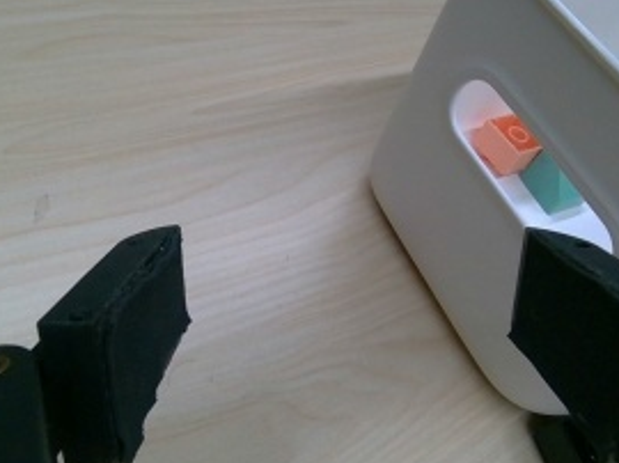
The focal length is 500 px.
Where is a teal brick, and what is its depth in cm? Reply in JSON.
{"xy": [553, 186], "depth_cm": 29.9}
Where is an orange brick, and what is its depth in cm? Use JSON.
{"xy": [510, 143], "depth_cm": 30.3}
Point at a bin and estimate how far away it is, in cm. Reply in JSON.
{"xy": [443, 225], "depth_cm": 22.6}
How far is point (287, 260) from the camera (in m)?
0.253
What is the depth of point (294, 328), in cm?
23.4
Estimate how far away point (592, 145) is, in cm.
15.1
